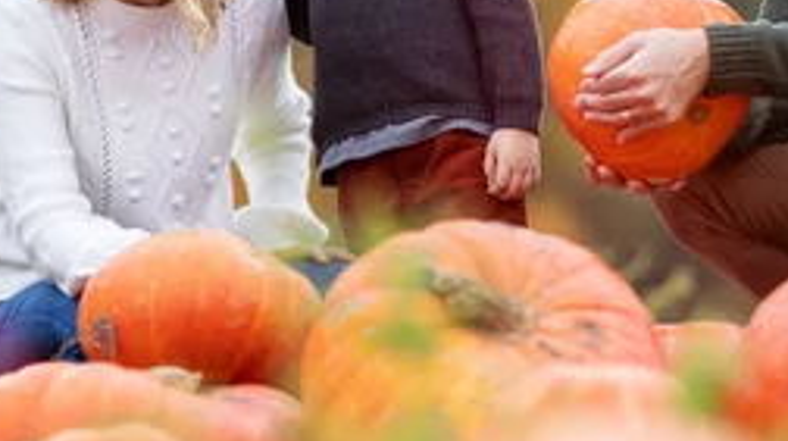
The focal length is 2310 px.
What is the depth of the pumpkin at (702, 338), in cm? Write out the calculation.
Endpoints: (656, 342), (740, 337)
Physical size ≈ 15.2 cm
Apparent size = √((740 − 656)² + (342 − 337)²) = 84 px
Distance from the camera = focal length × physical size / apparent size = 2310 × 15.2 / 84 = 418.0 cm
